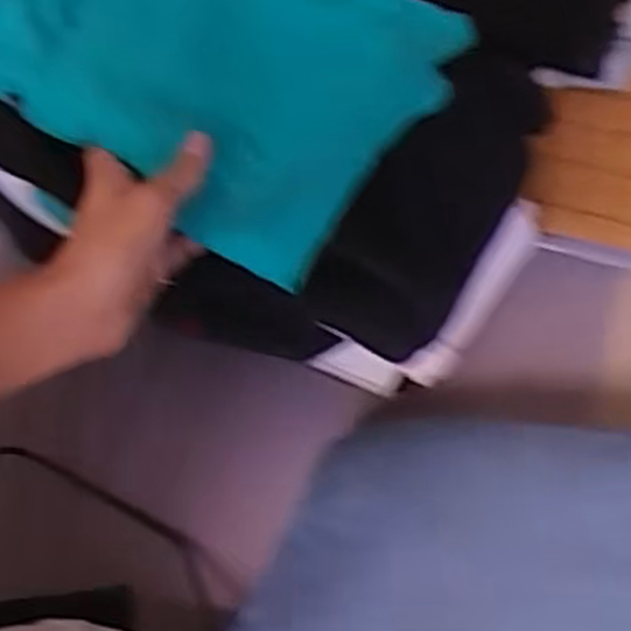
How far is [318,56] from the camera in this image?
59.2cm

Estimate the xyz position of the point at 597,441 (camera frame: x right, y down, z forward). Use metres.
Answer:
(0.155, 0.069, 0.501)

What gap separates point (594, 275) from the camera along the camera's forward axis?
0.758 metres

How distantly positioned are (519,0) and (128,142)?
2.015ft

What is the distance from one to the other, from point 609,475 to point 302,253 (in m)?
0.216

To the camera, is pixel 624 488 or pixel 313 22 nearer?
pixel 624 488

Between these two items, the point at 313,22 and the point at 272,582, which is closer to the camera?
the point at 272,582

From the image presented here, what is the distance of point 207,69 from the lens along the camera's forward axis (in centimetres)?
56.5

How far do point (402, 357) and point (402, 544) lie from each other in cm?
15.0

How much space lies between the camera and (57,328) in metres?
0.497

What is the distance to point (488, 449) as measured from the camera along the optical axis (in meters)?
0.505

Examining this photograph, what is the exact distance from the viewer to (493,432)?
519 millimetres

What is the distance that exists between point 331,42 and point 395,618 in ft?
1.175

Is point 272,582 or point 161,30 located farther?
point 161,30

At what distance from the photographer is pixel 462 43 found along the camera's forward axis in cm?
63.0

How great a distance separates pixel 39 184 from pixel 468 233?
0.306m

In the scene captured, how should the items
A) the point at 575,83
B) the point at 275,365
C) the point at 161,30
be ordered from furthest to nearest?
1. the point at 575,83
2. the point at 275,365
3. the point at 161,30

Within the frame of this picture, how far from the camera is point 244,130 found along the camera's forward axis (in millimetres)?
560

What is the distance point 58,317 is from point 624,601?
31.3cm

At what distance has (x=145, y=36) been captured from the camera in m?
0.565

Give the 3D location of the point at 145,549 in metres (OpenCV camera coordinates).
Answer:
(-0.111, 0.154, 0.626)

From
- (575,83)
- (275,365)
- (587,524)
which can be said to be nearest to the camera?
(587,524)

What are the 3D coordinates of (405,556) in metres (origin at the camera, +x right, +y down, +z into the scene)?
(0.045, 0.120, 0.463)
